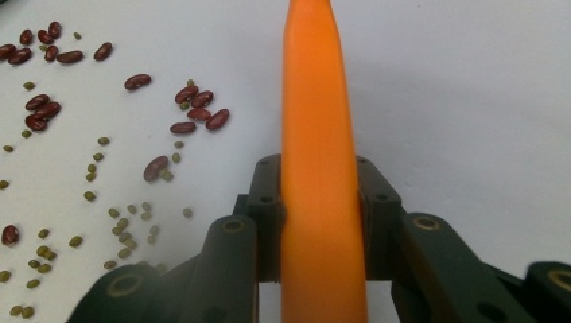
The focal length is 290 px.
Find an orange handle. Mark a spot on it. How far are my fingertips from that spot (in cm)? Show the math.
Where the fingertips would meet: at (308, 177), depth: about 11.2 cm
Orange handle: at (323, 298), depth: about 6.8 cm
Forward = object depth - fingertip depth = 6.8 - 11.2 = -4.4 cm
Right of the fingertips: about 0.0 cm
Down from the fingertips: about 2.5 cm
Total distance = sqrt(forward^2 + right^2 + down^2) = sqrt((-4.4)^2 + 0.0^2 + 2.5^2) = 5.1 cm
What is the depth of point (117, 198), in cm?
16.0
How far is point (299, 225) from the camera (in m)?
0.076
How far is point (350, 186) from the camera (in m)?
0.080
